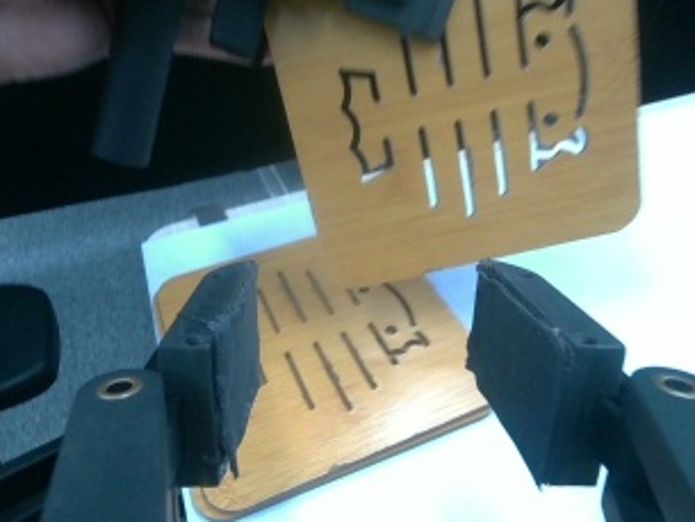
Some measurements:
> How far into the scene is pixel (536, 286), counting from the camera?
9.0 cm
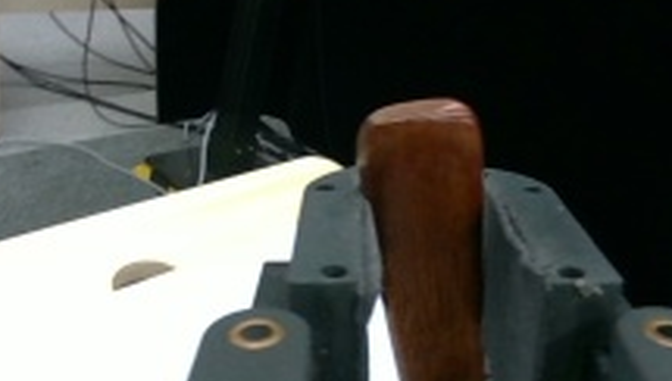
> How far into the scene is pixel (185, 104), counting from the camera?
165.9 cm
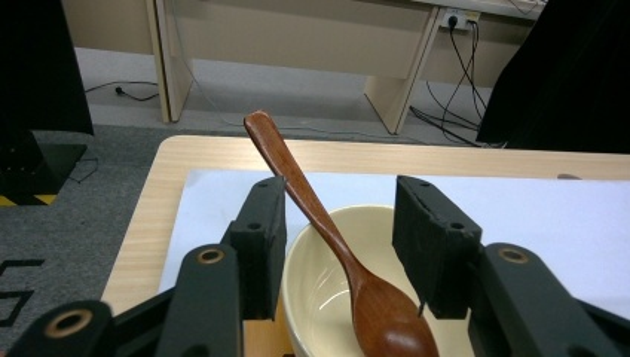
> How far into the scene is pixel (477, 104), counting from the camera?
173.8 cm
